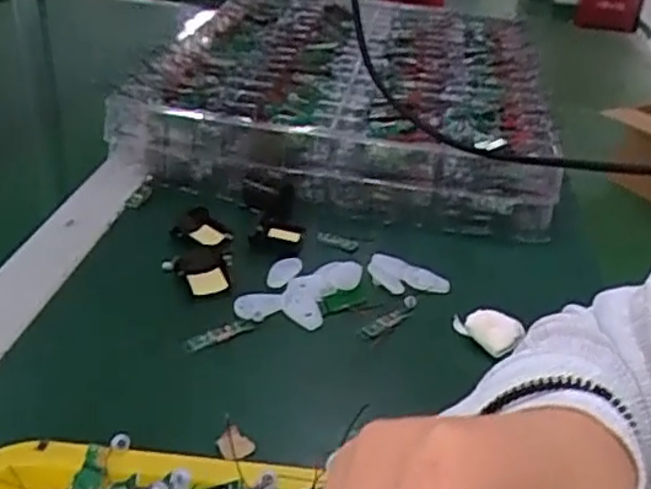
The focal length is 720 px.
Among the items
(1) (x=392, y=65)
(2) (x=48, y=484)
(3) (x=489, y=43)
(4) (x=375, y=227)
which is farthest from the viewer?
(3) (x=489, y=43)

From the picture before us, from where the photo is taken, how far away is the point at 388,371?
0.48m

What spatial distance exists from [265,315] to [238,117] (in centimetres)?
20.4

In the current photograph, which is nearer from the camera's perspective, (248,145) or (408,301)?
(408,301)

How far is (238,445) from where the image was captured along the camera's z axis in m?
0.40

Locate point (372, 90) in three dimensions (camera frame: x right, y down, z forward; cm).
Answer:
(4.9, -16.0, 73.9)

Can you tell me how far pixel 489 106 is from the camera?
715 mm

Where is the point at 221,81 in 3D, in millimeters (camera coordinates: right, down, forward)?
(-106, -166, 728)

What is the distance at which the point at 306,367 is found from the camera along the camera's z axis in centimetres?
47.4

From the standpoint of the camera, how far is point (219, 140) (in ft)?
2.09

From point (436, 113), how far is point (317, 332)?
0.28m

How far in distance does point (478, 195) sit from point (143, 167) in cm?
29.9

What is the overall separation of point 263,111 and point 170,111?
8.9 cm

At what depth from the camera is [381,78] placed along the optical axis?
2.565 feet

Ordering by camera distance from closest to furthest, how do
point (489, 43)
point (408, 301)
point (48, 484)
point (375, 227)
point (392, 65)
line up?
point (48, 484) < point (408, 301) < point (375, 227) < point (392, 65) < point (489, 43)

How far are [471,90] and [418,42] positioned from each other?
0.18 m

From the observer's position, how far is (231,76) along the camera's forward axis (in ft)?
2.43

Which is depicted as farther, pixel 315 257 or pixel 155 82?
pixel 155 82

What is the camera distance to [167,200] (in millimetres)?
615

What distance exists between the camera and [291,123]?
62.9 centimetres

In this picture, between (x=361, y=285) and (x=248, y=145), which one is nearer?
(x=361, y=285)

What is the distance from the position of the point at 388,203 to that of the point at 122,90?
0.26m

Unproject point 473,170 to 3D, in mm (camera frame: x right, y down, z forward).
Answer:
(128, -64, 615)
